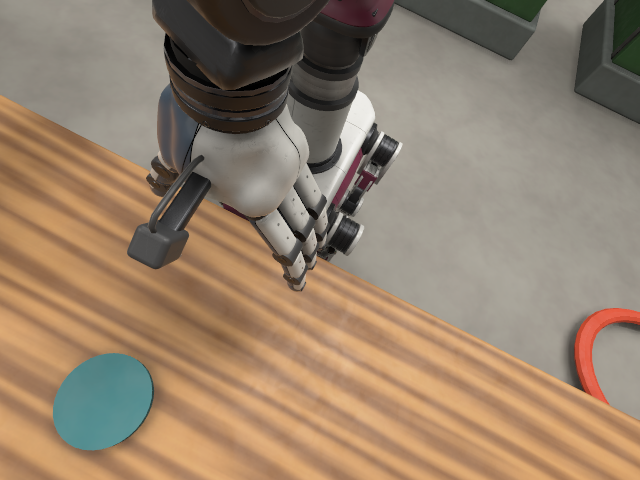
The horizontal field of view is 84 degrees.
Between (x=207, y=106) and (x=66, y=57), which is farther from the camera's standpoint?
(x=66, y=57)

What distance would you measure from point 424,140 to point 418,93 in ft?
1.09

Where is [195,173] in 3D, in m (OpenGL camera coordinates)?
(-0.069, 0.037, -0.199)

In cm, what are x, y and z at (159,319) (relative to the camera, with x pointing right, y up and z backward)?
(-22.7, -11.2, -50.7)

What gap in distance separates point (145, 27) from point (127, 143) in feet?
2.37

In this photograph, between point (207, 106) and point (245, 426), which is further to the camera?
point (245, 426)

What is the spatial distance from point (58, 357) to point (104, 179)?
276 millimetres

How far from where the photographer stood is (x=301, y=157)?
216mm

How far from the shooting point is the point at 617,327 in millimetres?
1576

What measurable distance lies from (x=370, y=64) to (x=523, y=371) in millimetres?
1848

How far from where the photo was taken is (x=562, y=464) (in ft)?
1.75

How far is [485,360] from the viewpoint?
0.58 m

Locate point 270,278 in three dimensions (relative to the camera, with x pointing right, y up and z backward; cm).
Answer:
(-7.8, -6.1, -56.5)

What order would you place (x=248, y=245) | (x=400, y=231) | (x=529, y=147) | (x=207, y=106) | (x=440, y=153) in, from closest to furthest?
(x=207, y=106)
(x=248, y=245)
(x=400, y=231)
(x=440, y=153)
(x=529, y=147)

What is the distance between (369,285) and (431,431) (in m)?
0.23

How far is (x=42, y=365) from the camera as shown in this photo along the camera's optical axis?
0.46 metres

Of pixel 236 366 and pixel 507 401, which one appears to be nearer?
pixel 236 366

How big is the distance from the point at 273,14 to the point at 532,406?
654 mm

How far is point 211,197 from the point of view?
216 millimetres

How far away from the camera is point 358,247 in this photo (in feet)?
4.89

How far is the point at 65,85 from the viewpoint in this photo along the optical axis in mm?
1542

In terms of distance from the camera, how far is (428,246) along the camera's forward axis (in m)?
1.56

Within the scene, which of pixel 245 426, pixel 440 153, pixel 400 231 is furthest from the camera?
pixel 440 153
